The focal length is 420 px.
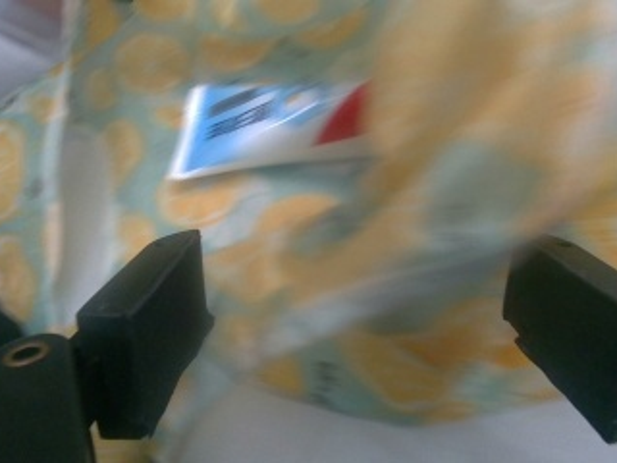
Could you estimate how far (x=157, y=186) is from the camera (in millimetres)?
219

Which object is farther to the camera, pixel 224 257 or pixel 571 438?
pixel 224 257

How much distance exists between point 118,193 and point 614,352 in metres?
0.222

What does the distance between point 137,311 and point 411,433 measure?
0.385 feet

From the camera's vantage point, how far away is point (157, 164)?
0.734 ft

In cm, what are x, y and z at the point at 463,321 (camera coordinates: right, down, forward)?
(5.3, 3.1, 14.2)

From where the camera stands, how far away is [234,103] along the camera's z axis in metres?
0.220

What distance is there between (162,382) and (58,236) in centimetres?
17.3

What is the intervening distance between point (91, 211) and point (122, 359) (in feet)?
0.595

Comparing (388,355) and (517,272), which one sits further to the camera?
(388,355)

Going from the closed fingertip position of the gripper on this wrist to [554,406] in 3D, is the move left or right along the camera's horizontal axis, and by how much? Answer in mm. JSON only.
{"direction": "right", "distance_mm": 73}

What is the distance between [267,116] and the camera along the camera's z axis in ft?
0.677

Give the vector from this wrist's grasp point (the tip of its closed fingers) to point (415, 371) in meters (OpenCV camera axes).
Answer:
(0.026, 0.042, 0.032)

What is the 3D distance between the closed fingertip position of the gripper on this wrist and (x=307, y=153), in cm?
9.1

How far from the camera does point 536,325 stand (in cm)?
8.5

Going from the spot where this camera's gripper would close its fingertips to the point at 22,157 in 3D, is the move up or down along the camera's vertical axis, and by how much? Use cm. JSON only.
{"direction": "up", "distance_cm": 4.6}

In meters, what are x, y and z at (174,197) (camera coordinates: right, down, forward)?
(-0.067, -0.017, 0.213)

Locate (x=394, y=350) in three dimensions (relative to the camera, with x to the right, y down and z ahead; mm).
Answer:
(30, 42, 147)

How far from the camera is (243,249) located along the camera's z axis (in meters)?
0.190

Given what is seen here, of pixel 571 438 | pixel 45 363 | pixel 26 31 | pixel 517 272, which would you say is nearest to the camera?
pixel 45 363

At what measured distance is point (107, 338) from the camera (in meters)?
0.066

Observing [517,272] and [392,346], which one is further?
[392,346]

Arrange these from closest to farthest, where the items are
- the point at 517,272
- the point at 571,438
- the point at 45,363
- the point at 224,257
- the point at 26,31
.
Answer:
the point at 45,363 → the point at 517,272 → the point at 571,438 → the point at 224,257 → the point at 26,31

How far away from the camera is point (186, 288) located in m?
0.087

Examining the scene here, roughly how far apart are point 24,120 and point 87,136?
0.113 ft

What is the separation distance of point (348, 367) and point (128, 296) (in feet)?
0.323

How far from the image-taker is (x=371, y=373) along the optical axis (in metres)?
0.147
